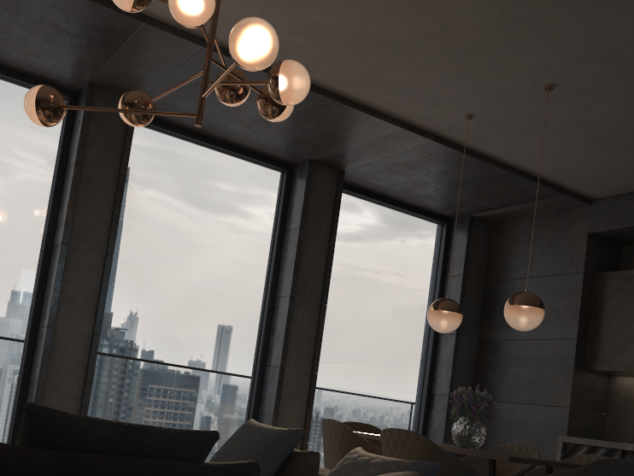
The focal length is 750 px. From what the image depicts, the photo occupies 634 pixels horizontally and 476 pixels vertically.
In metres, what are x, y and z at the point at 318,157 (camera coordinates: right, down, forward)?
(0.01, -0.67, 6.57)

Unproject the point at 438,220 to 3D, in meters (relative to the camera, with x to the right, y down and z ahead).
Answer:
(1.23, -0.17, 7.71)

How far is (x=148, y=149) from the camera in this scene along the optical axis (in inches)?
243

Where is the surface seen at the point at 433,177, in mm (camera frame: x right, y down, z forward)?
(1007, -514, 6655)

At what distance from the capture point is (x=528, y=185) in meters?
6.53

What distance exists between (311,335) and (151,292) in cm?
141

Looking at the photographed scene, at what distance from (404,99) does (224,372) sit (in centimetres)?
264

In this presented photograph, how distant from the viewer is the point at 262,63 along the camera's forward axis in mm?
2912

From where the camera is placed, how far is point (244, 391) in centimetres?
634

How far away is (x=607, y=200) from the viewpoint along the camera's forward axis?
6.66m

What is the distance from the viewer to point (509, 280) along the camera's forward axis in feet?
24.2

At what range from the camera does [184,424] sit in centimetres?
601

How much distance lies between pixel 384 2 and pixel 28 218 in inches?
119

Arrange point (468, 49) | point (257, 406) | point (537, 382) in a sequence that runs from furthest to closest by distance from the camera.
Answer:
point (537, 382) > point (257, 406) > point (468, 49)

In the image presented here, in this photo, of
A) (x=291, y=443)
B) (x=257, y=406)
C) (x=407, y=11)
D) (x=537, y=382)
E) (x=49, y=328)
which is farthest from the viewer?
(x=537, y=382)

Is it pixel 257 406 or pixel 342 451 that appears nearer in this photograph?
pixel 342 451

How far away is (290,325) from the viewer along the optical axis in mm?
6360

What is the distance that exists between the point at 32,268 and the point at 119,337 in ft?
2.69

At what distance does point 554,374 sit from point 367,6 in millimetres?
3852

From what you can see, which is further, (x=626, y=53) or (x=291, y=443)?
(x=626, y=53)

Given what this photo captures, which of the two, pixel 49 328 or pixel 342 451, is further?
pixel 49 328

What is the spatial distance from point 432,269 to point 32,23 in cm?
434

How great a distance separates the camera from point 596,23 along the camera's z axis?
4130 millimetres
